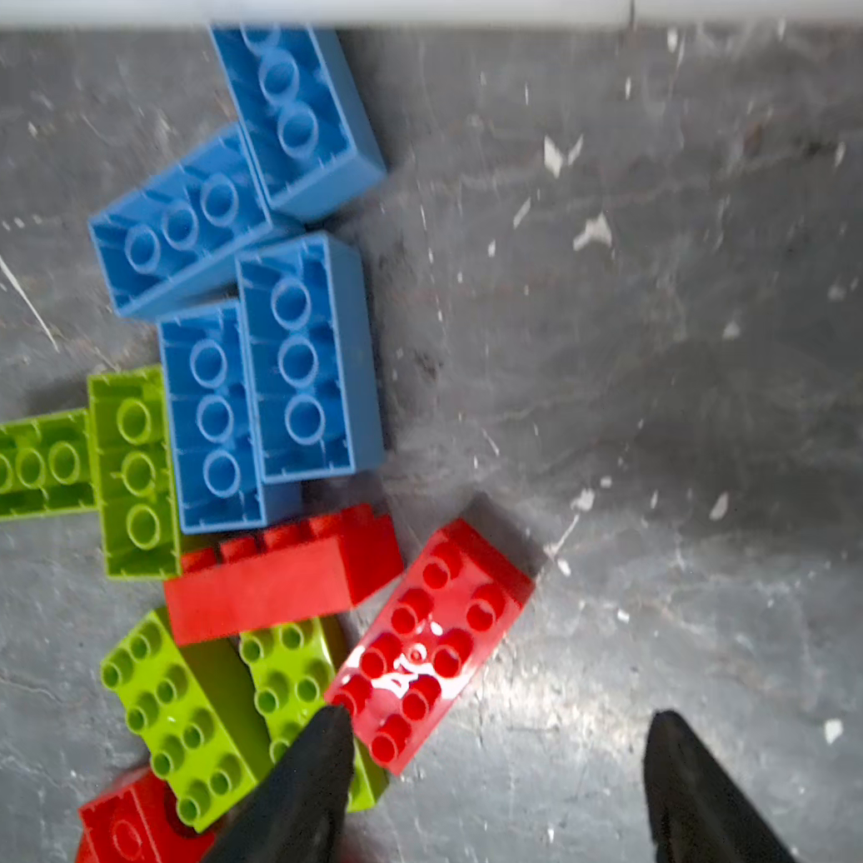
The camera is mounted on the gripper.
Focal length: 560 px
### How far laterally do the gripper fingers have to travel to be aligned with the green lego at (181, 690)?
Left by 10.1 cm

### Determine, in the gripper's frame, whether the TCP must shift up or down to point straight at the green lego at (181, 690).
Down

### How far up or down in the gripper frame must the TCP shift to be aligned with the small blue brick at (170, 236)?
Up by 5.5 cm

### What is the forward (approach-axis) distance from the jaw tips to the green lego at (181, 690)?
6.4 cm

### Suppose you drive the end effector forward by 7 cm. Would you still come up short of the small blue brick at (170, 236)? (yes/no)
Yes

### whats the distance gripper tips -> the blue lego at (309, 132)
15.8 cm

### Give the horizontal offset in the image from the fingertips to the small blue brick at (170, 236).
Left by 10.0 cm

